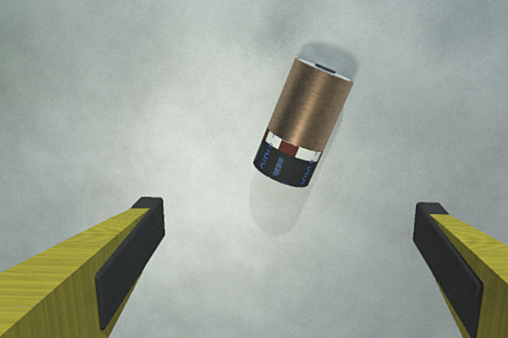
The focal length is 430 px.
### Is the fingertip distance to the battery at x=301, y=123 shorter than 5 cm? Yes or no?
No.

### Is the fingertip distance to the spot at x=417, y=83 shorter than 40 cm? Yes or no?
Yes.

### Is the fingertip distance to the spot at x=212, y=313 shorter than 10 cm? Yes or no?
No.

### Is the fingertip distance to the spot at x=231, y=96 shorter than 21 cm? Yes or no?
Yes.

